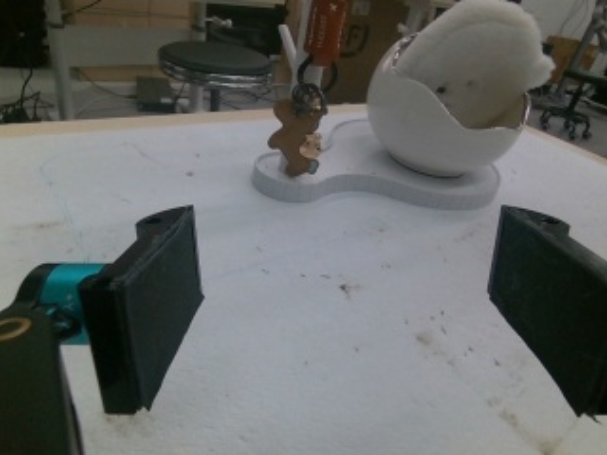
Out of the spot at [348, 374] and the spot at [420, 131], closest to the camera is the spot at [348, 374].
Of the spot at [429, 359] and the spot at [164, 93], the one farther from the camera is the spot at [164, 93].
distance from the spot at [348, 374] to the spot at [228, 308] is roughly 6.9 cm
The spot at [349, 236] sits 28.8 cm from the camera.
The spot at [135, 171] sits 31.0 cm from the camera.
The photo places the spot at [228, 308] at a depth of 21.2 cm.
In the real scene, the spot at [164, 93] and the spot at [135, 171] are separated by 211.0 cm, point to point.
